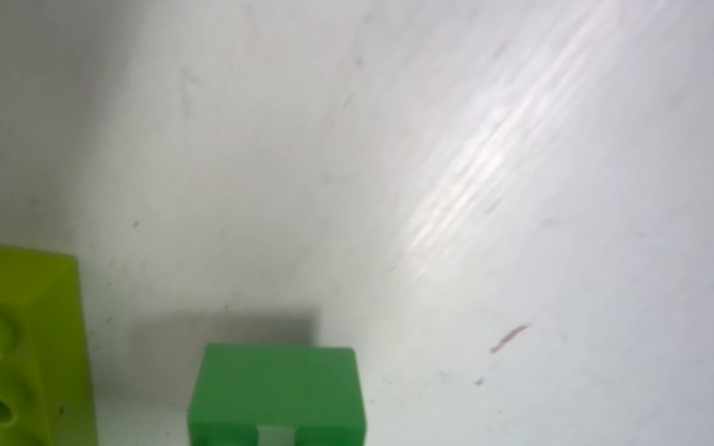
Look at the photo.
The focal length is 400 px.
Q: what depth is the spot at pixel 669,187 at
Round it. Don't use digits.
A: Nine centimetres.
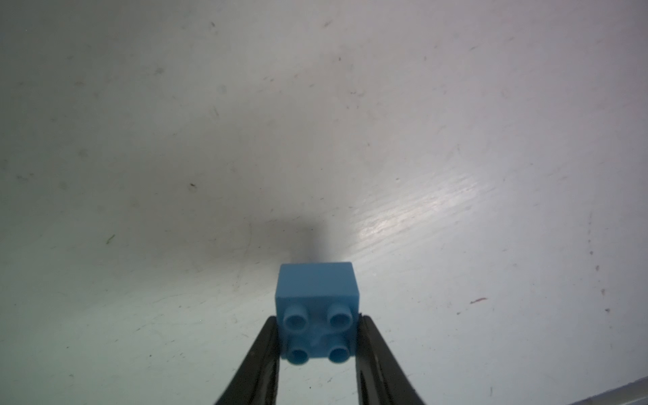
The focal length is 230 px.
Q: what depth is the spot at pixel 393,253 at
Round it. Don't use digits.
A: Twelve centimetres.
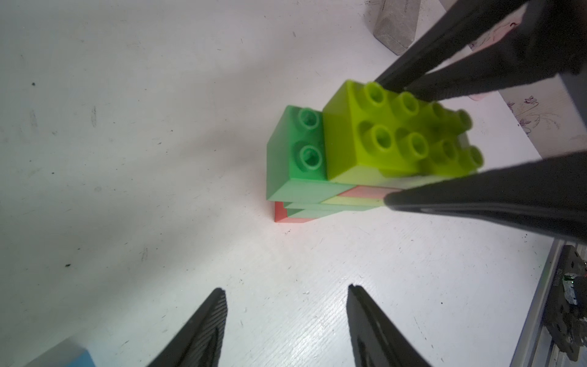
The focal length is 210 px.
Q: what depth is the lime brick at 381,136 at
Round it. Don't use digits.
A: Seven centimetres.
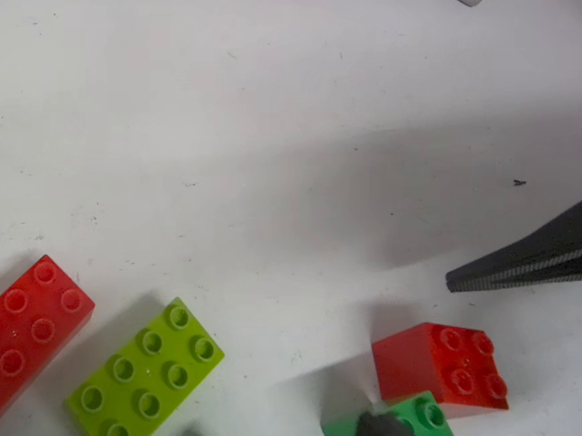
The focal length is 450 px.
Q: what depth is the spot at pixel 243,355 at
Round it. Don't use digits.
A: Twenty-three centimetres.
